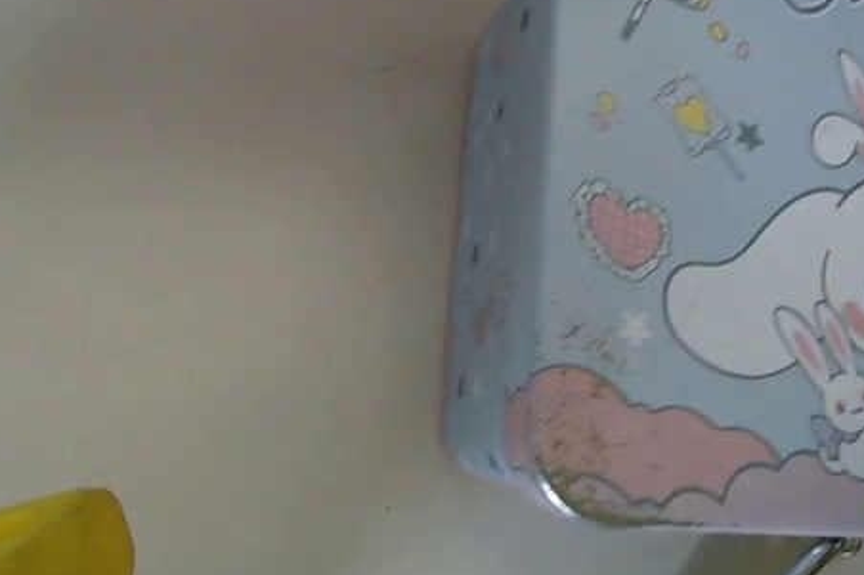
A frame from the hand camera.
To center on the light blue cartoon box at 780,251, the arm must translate right.
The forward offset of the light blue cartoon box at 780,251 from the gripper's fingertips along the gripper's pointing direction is 2.4in.
